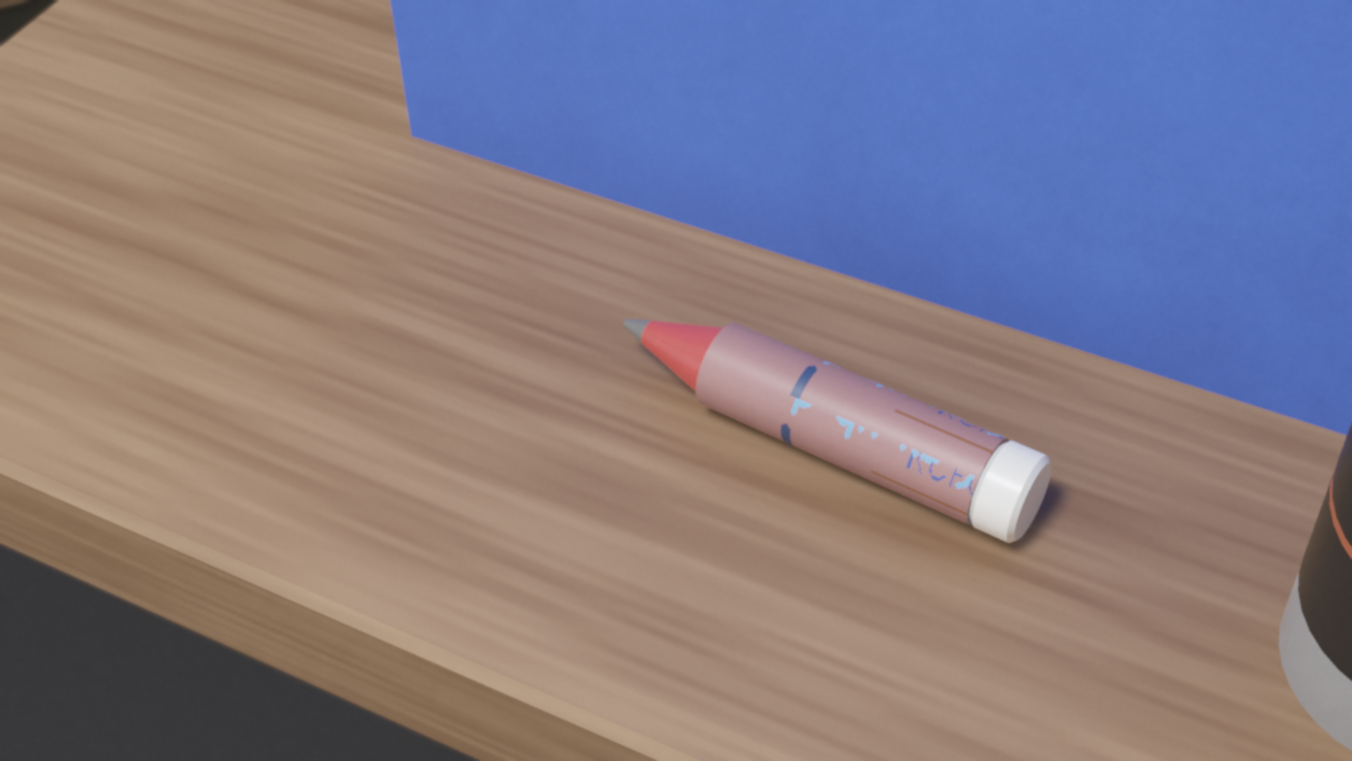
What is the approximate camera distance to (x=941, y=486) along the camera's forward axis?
0.32m

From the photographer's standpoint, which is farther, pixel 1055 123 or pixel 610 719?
pixel 1055 123

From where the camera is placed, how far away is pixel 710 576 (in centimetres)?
32.5

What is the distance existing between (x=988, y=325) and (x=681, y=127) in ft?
0.24

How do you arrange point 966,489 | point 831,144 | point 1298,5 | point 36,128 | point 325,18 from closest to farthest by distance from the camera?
point 1298,5, point 966,489, point 831,144, point 36,128, point 325,18

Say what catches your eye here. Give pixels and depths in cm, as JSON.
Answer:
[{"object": "marker", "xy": [856, 423], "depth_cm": 32.9}]

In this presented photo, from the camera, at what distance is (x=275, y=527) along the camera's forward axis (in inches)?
13.17

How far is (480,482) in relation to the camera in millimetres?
341

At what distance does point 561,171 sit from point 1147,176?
12.8 cm

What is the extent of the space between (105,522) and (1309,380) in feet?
0.73

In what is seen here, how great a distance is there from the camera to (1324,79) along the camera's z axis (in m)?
0.30

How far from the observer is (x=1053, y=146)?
1.088 feet

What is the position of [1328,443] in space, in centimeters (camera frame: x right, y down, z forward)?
(12.0, 1.2, 34.3)

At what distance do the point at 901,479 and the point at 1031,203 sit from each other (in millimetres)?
58

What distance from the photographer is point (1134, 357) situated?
0.36 meters

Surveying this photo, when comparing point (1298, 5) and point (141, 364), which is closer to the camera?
point (1298, 5)

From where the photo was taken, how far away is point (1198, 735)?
0.30 meters

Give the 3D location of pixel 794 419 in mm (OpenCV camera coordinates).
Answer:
(21, 7, 334)
